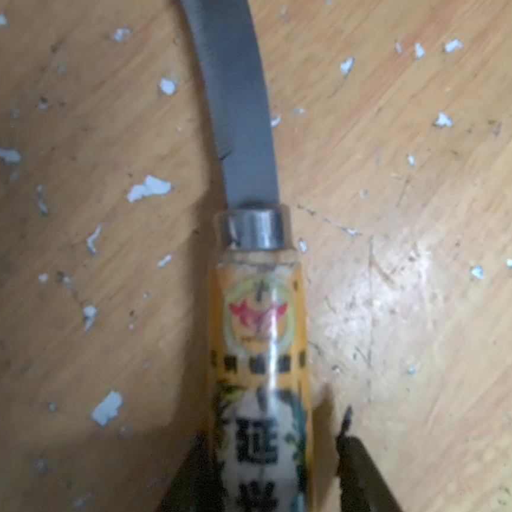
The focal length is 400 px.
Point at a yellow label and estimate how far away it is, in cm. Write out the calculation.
Pixel: (258, 331)
Edge pixels: (210, 423), (311, 421)
Span in pixels = sqrt((311 - 210)^2 + (423 - 421)^2) = 101 px
Real span ≈ 2.0 cm
Depth = focal length * real span / span in pixels = 400 * 2.0 / 101 = 7.9 cm
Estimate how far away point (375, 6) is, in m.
0.097
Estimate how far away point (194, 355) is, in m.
0.094
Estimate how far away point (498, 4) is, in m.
0.100
